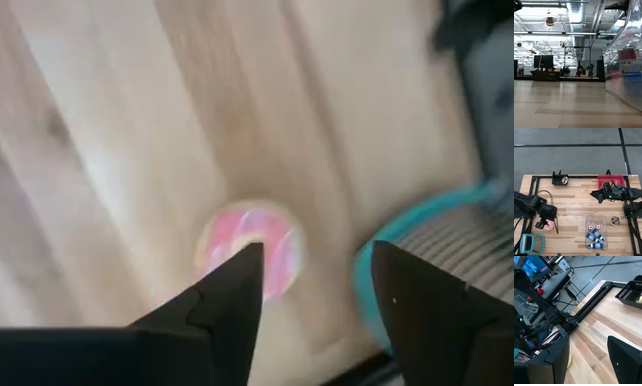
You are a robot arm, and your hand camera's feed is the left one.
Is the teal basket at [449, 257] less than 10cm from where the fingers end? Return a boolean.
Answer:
false
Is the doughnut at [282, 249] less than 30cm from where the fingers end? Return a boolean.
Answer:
true
